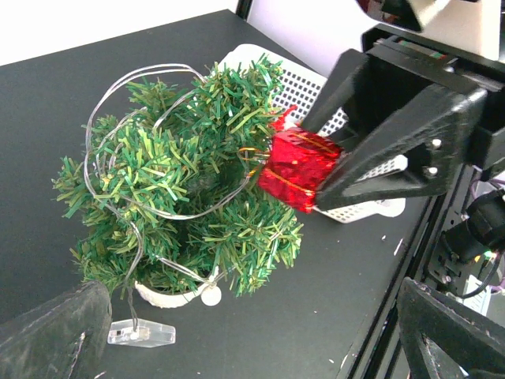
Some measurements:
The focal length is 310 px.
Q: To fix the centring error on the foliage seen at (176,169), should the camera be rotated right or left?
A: left
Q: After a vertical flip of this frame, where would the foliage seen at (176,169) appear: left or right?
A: left
